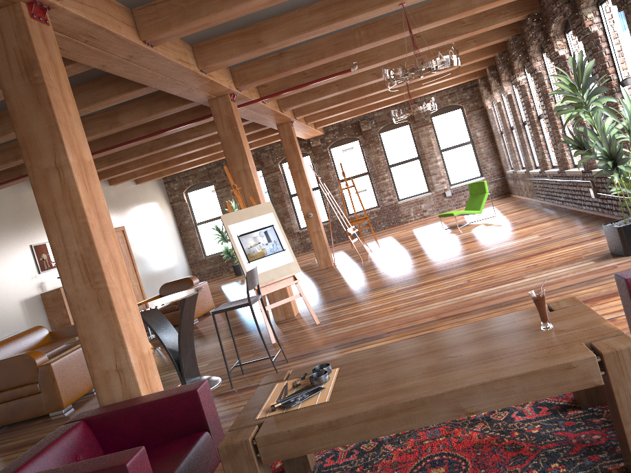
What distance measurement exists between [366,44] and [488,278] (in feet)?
10.8

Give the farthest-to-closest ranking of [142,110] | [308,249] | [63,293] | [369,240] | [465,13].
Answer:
[308,249] > [369,240] > [63,293] > [142,110] > [465,13]

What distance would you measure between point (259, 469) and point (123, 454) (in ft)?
2.05

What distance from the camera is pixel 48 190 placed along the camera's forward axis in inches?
147

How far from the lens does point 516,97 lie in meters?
12.9

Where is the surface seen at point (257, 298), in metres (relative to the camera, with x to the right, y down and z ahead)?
(-0.53, 0.57, 5.65)

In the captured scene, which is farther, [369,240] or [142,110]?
[369,240]

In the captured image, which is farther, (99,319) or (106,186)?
(106,186)

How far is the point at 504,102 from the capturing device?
14.3 metres

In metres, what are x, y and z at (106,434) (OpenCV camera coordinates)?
(-1.20, 1.14, 3.58)

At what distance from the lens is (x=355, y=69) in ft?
27.9

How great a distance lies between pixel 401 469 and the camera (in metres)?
3.07

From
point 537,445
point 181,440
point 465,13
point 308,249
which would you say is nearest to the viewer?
point 537,445

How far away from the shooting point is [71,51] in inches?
186

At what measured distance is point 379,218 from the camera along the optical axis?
17.1 m

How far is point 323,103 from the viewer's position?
39.9 ft

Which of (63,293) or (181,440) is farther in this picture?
(63,293)

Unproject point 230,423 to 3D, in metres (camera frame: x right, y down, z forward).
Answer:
(-0.64, 1.40, 4.63)

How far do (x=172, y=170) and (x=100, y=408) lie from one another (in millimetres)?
12620

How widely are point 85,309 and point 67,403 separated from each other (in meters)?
3.47

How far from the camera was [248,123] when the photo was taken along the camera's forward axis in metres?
11.2

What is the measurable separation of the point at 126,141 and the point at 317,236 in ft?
15.2

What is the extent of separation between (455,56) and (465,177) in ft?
36.4
